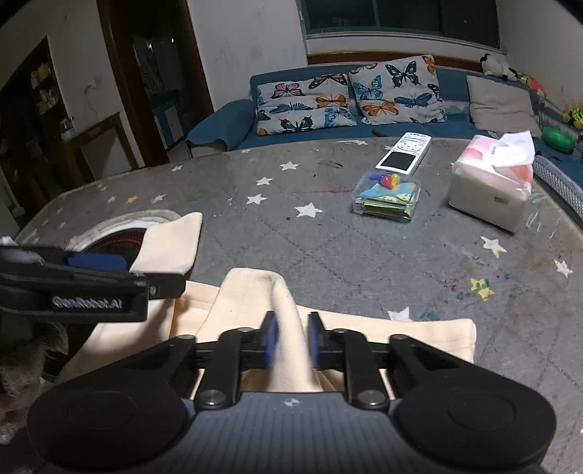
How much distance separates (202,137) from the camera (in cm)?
118.5

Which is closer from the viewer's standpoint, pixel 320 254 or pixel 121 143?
pixel 320 254

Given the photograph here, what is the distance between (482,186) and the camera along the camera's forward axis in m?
0.205

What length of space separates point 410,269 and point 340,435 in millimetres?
177

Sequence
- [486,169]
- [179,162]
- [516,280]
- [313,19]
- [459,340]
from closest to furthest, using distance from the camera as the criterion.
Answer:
1. [459,340]
2. [516,280]
3. [486,169]
4. [179,162]
5. [313,19]

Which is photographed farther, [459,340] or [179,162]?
[179,162]

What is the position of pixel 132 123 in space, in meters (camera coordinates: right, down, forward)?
(-1.426, -1.158, 1.937)

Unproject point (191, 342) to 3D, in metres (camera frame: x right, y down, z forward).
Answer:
(-0.033, 0.030, 0.082)

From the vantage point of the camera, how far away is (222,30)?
4.614 ft

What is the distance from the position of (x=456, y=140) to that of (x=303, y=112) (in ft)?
4.173

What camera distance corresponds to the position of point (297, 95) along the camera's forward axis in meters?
1.500

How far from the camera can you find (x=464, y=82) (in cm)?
131.9

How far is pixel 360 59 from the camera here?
5.335 ft

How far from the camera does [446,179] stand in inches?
11.32

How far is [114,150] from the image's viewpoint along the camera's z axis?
6.798 feet

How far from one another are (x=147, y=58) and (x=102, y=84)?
4.875ft

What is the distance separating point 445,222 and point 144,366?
261 mm
